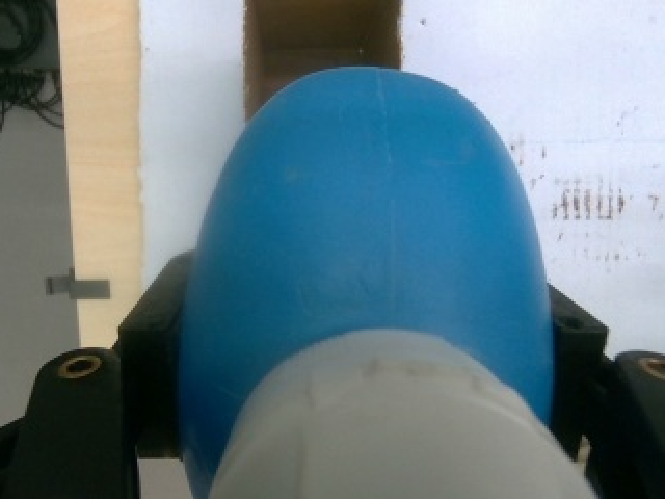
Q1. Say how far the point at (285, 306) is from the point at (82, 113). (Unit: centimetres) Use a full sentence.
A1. The distance separating the point at (285, 306) and the point at (82, 113) is roughly 47.9 centimetres.

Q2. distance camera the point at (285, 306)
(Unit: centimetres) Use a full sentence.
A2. Measured from the camera, the point at (285, 306) is 6.7 centimetres away.

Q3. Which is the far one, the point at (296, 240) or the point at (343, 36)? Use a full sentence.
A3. Of the point at (296, 240) and the point at (343, 36), the camera is farther from the point at (343, 36).

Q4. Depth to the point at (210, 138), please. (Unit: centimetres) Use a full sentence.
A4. Along the camera's viewing axis, the point at (210, 138) is 44.7 centimetres out.

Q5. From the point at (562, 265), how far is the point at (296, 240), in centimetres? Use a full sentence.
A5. The estimated distance from the point at (296, 240) to the point at (562, 265) is 48.0 centimetres.

